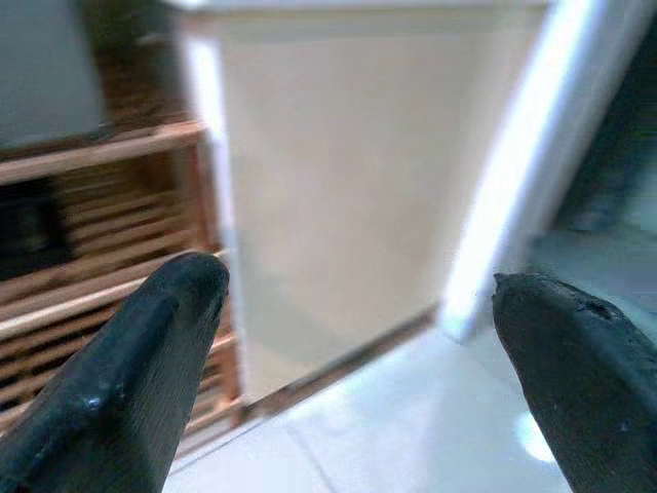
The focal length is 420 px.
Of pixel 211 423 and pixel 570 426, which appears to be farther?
pixel 211 423

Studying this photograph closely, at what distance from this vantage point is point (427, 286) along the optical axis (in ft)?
2.924

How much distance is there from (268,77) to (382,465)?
27.72 inches

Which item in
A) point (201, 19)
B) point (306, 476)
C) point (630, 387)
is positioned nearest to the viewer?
point (630, 387)

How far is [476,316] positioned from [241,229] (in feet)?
2.124

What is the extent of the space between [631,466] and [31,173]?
478 millimetres

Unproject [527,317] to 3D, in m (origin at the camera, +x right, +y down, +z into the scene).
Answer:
(0.041, 0.016, 0.086)

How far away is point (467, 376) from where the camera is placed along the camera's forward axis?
916 millimetres

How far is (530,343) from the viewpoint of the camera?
0.086 m

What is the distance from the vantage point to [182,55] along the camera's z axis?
1.323ft

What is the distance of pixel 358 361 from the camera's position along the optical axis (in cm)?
92.5

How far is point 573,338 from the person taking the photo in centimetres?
7.2

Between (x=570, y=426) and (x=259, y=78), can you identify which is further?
(x=259, y=78)

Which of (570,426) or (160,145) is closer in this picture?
(570,426)

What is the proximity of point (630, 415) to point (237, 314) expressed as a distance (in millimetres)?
601

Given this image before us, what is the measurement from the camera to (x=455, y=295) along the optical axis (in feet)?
3.177

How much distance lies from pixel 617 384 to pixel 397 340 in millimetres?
947

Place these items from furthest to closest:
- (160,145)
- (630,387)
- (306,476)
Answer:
(306,476)
(160,145)
(630,387)

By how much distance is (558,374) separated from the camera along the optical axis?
0.077m

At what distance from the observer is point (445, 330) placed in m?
1.009

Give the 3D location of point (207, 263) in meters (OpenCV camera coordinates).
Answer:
(-0.027, 0.005, 0.092)

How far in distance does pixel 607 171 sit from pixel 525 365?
2.940 feet

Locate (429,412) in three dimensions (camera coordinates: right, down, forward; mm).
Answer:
(206, 350, 852)
